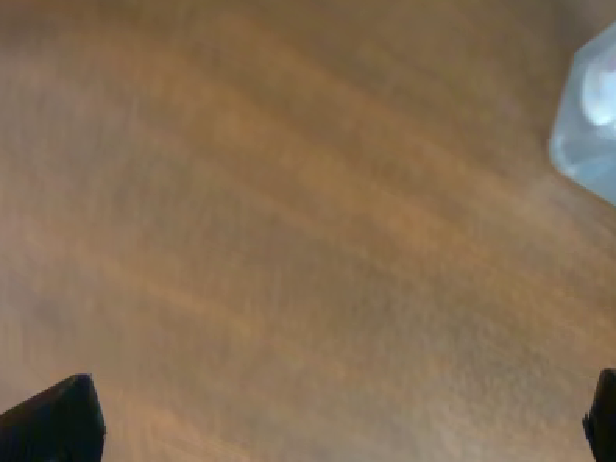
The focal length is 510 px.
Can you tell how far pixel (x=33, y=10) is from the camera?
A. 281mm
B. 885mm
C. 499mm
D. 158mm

A. 281mm

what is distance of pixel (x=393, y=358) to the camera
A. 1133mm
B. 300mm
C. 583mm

B. 300mm

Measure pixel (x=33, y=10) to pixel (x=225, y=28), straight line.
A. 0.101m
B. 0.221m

A. 0.101m

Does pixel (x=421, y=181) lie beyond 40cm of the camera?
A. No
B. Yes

A. No

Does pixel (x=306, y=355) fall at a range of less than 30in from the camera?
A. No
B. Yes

B. Yes

